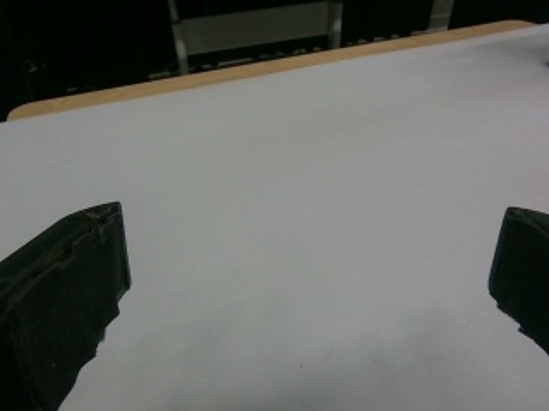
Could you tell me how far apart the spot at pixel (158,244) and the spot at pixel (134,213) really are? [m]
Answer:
About 0.037 m.
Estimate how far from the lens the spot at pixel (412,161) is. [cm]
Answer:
I'd estimate 28.2 cm.
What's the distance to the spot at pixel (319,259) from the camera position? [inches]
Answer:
Roughly 8.3 in.
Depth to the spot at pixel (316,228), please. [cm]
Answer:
I'd estimate 22.9 cm.
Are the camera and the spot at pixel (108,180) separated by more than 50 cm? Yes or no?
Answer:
No.
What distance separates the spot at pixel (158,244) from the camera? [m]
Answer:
Roughly 0.223 m from the viewpoint.
